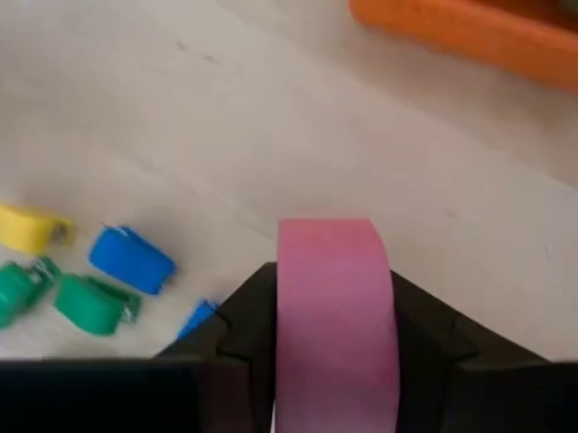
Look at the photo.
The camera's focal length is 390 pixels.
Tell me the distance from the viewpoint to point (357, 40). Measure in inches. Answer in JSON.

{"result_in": 7.6}

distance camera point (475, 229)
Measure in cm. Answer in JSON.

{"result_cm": 19.2}

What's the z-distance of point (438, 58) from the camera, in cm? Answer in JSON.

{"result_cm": 19.1}

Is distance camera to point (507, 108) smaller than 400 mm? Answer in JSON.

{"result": true}

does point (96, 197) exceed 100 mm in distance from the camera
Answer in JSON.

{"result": true}

